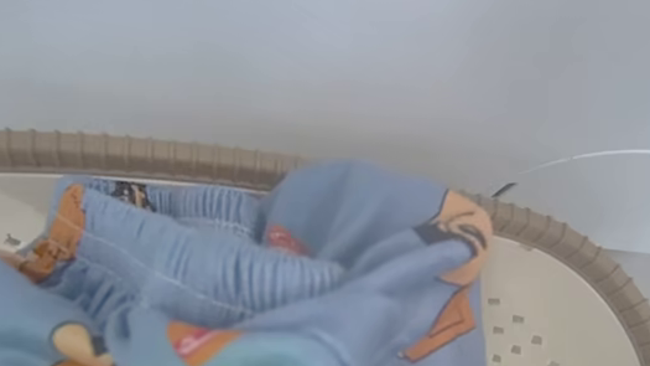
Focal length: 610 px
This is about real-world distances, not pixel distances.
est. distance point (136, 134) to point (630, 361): 19 centimeters
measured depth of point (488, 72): 20 centimeters
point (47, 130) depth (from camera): 21 centimeters
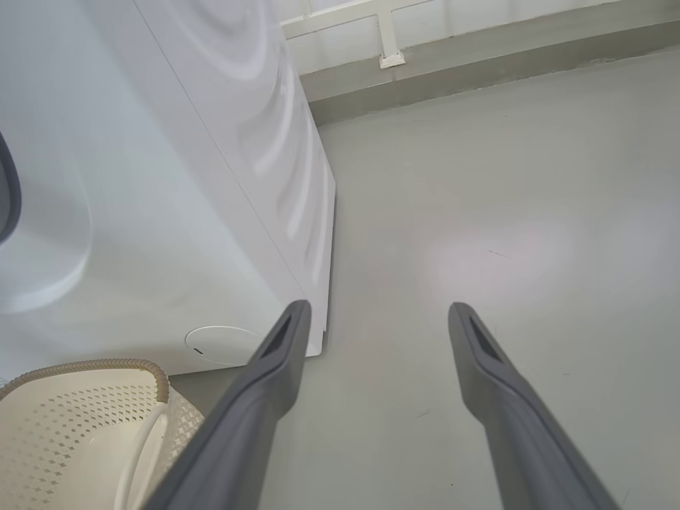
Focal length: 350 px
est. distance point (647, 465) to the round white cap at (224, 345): 47 centimeters
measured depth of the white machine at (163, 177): 27 centimeters
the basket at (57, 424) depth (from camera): 49 centimeters
